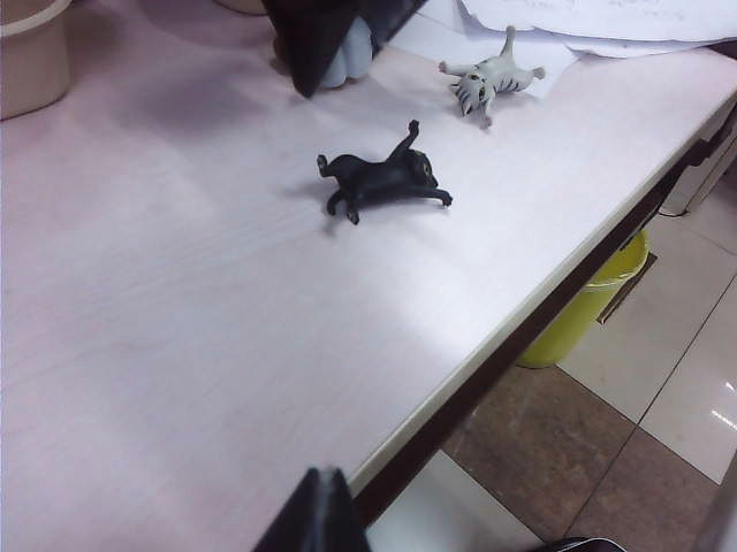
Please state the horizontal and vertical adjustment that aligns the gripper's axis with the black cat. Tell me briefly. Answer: Shift it 1.9 centimeters to the right and 0.6 centimeters up.
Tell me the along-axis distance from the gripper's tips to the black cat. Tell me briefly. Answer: About 16.2 centimeters.
